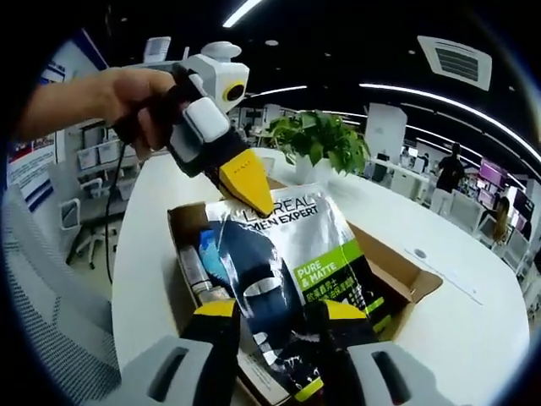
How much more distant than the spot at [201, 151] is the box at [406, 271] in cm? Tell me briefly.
The box at [406, 271] is farther by 13.2 centimeters.
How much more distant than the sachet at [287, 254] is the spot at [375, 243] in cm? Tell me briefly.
The spot at [375, 243] is farther by 16.9 centimeters.
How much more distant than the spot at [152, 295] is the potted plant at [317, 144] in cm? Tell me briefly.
The potted plant at [317, 144] is farther by 31.2 centimeters.
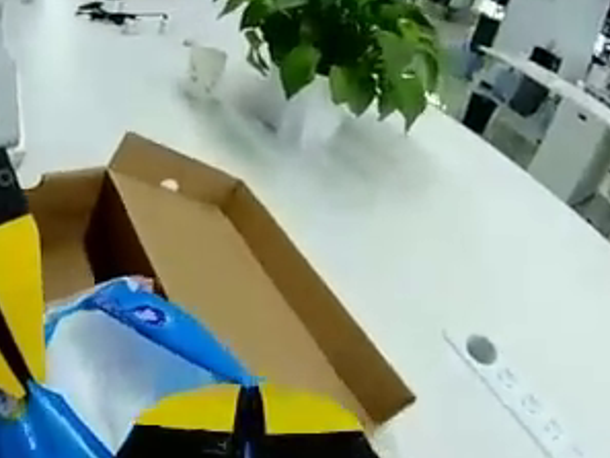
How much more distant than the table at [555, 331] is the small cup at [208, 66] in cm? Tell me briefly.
The small cup at [208, 66] is farther by 20.3 centimeters.
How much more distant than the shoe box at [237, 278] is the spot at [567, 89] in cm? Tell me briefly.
The spot at [567, 89] is farther by 255.5 centimeters.
